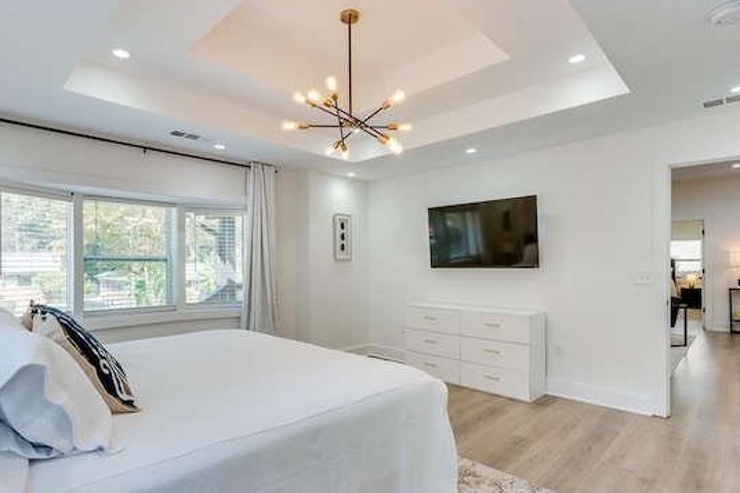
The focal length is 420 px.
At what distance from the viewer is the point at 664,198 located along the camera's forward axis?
357 centimetres

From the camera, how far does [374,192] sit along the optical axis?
18.7 feet

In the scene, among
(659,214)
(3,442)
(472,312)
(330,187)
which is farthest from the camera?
(330,187)

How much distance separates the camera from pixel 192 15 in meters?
2.27

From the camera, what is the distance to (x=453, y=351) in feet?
14.4

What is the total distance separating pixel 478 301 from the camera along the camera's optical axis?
15.4 feet

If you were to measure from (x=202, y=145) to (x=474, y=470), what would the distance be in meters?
3.48

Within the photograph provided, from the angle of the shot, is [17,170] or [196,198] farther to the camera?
[196,198]

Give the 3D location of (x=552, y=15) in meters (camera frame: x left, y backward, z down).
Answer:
(-1.02, -2.45, -1.29)

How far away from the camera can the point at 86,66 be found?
2.75 meters

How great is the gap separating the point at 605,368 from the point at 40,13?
183 inches

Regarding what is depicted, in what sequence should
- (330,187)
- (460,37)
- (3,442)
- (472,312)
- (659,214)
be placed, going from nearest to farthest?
(3,442) → (460,37) → (659,214) → (472,312) → (330,187)

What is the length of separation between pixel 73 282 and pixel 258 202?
1861mm

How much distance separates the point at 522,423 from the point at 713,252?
6466mm

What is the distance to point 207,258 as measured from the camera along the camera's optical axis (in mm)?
4513

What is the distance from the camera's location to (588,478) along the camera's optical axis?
8.24 ft

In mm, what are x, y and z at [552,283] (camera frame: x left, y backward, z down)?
(-1778, -4202, 367)

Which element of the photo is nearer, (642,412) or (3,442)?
(3,442)

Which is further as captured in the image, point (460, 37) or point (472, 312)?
point (472, 312)

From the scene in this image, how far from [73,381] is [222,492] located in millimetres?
538

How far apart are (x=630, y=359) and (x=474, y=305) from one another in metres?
1.49

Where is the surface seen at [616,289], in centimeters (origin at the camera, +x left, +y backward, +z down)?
(-216, -382, 38)

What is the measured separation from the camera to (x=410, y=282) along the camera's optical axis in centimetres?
531
